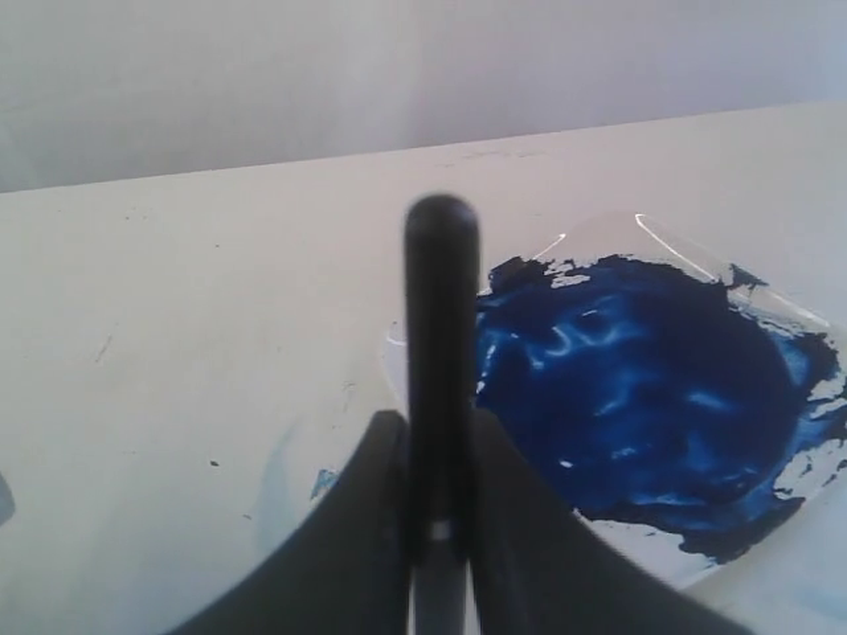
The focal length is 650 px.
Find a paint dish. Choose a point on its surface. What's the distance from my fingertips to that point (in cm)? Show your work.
Where the fingertips would meet: at (431, 472), depth ≈ 12.0 cm
Paint dish: at (671, 396), depth ≈ 38.6 cm
Ahead = object depth − fingertip depth = 38.6 − 12.0 = 26.6 cm
Right of the fingertips ≈ 14.5 cm
Down from the fingertips ≈ 2.9 cm
Total distance = √(ahead² + right² + down²) = √(26.6² + 14.5² + 2.9²) = 30.4 cm
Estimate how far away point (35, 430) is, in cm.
46.8
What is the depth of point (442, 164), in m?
0.637
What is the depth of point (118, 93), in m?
0.771
